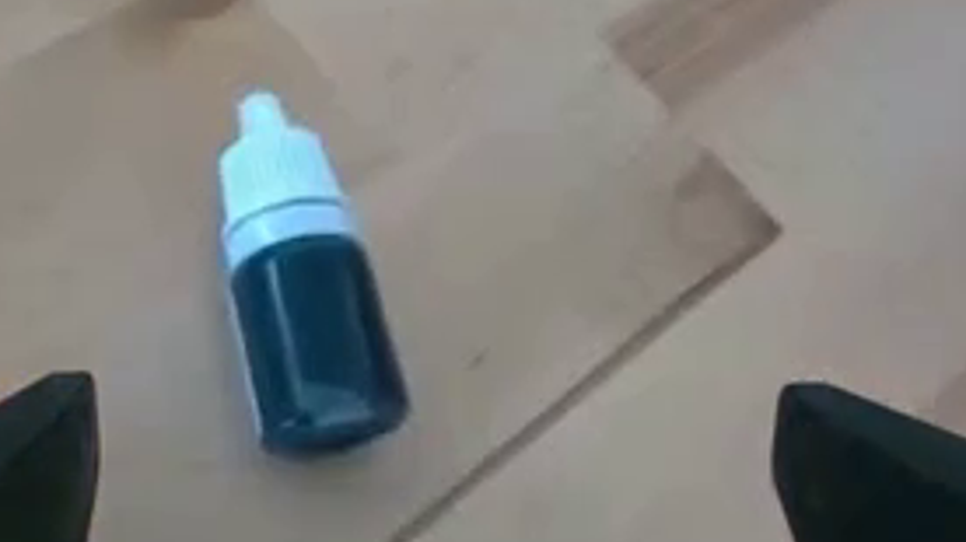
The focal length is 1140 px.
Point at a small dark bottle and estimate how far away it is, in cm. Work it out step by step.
Position in the image: (323, 375)
Edges: (232, 287), (361, 255)
Size in the image = sqrt((361 - 232)^2 + (287 - 255)^2) = 133 px
True size ≈ 1.6 cm
Depth = focal length * true size / size in the image = 1140 * 1.6 / 133 = 13.7 cm
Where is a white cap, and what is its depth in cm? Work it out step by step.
Position in the image: (278, 187)
Edges: (222, 183), (324, 158)
Size in the image = sqrt((324 - 222)^2 + (183 - 158)^2) = 105 px
True size ≈ 1.4 cm
Depth = focal length * true size / size in the image = 1140 * 1.4 / 105 = 15.2 cm
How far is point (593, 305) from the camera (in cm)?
16.3
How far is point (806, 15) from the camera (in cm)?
19.4
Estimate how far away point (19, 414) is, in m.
0.095
